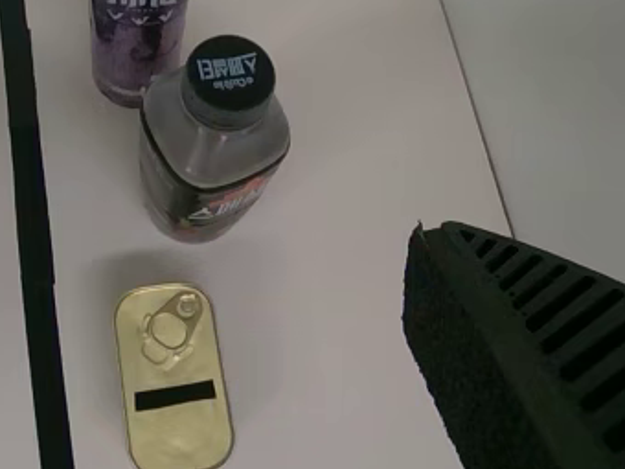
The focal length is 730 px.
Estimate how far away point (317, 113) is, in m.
0.498
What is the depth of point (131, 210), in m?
0.459
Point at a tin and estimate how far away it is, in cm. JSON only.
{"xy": [166, 333], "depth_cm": 39.1}
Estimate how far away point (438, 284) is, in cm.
9.6
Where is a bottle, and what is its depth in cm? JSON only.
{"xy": [215, 135], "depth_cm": 32.7}
